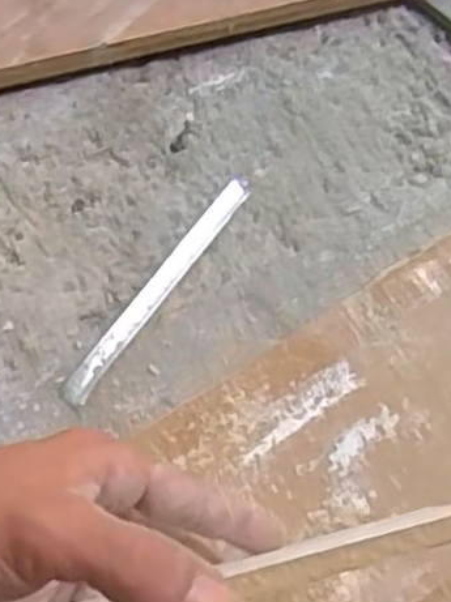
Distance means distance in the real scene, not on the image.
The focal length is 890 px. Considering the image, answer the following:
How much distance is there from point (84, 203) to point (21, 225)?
4.2 cm

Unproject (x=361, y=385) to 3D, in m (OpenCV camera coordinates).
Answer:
(0.073, 0.046, 0.495)

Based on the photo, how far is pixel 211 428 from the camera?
0.480 m

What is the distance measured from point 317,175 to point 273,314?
0.352 feet

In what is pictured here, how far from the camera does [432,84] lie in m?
0.624

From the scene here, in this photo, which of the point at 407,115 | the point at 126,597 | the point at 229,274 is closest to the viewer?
the point at 126,597

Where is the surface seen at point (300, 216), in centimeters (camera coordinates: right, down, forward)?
(4.6, -5.4, 56.9)

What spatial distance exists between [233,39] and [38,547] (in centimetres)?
44.8

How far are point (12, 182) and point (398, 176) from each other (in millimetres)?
248

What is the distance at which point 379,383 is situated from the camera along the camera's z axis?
0.497 meters

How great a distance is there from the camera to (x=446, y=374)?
50.0 cm

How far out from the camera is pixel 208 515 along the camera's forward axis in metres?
0.342

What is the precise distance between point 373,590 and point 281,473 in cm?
7.2

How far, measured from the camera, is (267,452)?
1.565ft

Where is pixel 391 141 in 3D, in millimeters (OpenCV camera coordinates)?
(108, -105, 598)

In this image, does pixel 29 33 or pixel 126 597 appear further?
pixel 29 33

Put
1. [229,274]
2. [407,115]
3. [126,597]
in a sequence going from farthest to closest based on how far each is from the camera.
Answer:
[407,115]
[229,274]
[126,597]

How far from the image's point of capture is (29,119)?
593mm

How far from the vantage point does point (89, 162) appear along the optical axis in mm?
578

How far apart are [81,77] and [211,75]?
0.293 feet

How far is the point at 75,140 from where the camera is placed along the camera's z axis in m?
0.587

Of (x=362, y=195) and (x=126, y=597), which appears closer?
(x=126, y=597)
